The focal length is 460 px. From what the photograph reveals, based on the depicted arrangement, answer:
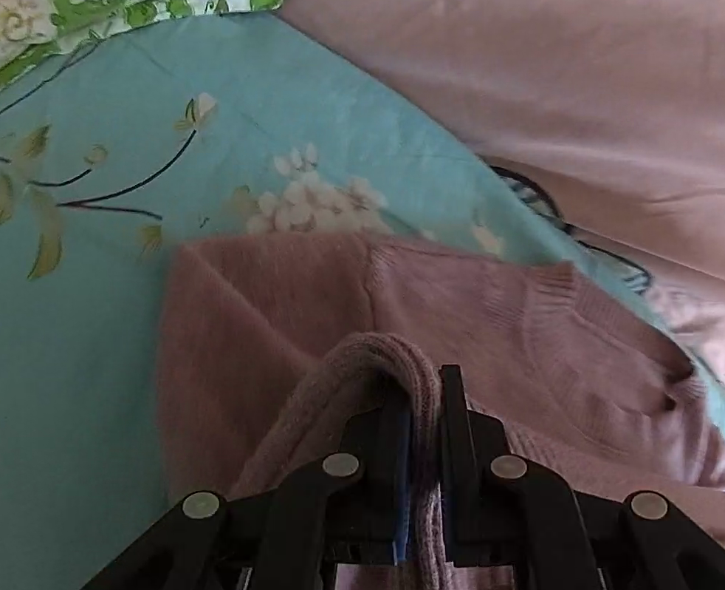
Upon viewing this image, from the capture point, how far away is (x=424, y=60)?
0.748 ft

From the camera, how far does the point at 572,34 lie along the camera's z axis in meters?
0.20

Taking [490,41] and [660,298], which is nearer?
[490,41]

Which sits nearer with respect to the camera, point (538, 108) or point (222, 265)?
point (222, 265)

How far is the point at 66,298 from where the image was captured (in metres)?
0.14

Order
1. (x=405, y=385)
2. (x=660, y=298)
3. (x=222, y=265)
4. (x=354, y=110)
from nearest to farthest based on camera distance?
(x=405, y=385), (x=222, y=265), (x=354, y=110), (x=660, y=298)

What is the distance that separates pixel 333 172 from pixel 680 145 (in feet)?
0.72

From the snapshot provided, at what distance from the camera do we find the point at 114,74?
16.2 centimetres

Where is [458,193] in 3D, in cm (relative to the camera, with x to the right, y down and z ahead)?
(5.5, -5.9, 25.4)

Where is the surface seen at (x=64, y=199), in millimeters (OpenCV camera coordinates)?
(-117, -33, 146)

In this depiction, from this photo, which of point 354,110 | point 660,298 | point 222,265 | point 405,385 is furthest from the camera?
point 660,298

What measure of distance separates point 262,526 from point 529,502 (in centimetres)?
4.6

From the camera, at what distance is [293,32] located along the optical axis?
22.5 cm

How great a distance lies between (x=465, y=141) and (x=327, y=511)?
0.830 ft

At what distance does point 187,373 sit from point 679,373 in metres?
0.34

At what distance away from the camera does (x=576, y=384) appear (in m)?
0.25

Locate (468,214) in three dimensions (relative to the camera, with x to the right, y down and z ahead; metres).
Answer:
(0.059, -0.046, 0.249)

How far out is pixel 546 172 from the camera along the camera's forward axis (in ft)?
0.93

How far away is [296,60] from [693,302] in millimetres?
363

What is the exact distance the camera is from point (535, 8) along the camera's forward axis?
188 mm

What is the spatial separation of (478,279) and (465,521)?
0.17 metres

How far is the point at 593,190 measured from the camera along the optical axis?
28.8 centimetres

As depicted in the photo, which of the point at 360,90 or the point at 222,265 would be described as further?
the point at 360,90
